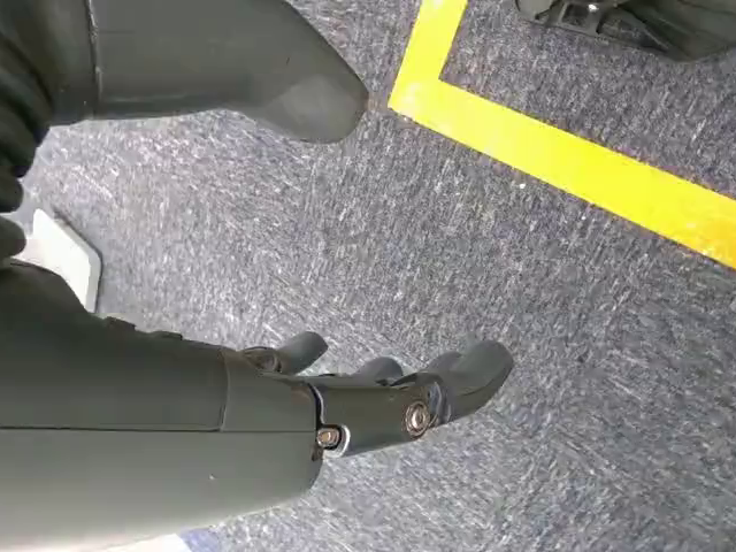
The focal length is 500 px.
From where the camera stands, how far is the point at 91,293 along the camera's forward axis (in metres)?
1.282

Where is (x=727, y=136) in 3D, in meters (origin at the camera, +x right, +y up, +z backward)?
(0.368, 0.143, -0.500)

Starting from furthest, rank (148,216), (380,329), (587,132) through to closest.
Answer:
(148,216) → (380,329) → (587,132)

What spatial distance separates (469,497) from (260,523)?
553mm

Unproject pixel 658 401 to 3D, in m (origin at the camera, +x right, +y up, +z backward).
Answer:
(0.347, -0.151, -0.584)

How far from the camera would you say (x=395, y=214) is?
74.1 centimetres

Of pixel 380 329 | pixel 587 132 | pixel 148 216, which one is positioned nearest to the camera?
pixel 587 132

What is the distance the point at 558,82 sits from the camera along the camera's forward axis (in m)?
0.581

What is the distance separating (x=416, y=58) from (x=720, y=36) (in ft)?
1.138

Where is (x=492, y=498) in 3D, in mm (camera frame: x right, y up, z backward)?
(188, -335, -741)

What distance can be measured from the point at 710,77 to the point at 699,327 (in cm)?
26.5

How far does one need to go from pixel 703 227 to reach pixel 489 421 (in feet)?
1.230

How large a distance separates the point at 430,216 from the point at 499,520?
1.532 feet

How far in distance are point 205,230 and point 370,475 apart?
566 millimetres

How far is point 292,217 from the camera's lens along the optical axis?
0.857 m

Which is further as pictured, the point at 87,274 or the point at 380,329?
the point at 87,274

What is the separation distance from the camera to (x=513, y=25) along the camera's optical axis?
23.56 inches

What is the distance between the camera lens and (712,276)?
20.86 inches

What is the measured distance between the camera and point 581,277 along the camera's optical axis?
0.608 meters

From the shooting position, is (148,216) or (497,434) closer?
(497,434)

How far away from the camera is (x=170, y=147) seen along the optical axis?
1.014 m

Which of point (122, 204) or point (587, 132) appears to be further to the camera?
point (122, 204)

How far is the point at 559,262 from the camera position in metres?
0.619
